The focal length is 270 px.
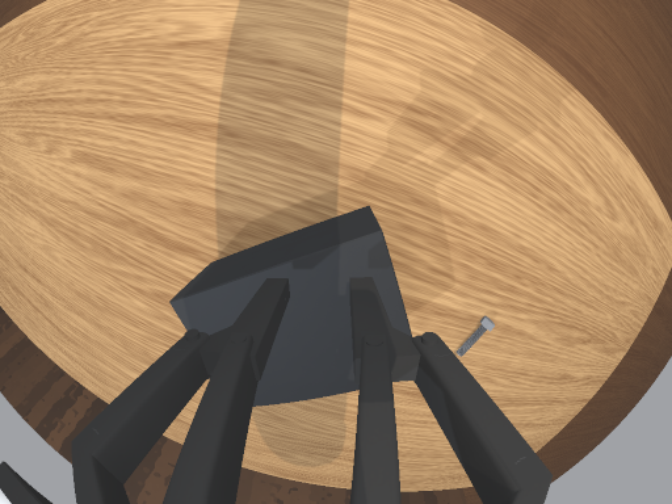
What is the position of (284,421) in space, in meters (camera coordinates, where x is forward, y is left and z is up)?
(0.268, 0.061, -0.200)

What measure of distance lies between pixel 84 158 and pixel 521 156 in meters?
0.386

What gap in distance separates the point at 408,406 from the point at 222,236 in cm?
25.2

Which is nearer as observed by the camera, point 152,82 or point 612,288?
point 152,82

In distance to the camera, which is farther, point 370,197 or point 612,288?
point 612,288

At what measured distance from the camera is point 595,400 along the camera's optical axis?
4.088 feet

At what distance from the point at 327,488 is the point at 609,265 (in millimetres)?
647

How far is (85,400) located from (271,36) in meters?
0.751

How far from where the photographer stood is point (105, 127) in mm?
158

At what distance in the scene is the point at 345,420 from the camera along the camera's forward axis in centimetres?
26.3

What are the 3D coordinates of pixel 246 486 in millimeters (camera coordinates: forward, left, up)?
(377, 183, -477)

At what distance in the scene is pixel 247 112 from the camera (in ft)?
0.524

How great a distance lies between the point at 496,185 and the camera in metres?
0.172

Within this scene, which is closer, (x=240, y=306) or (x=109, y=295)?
(x=240, y=306)

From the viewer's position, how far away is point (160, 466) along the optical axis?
33.2 centimetres

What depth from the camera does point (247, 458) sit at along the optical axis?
0.315 m

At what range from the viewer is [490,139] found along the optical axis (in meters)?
0.160
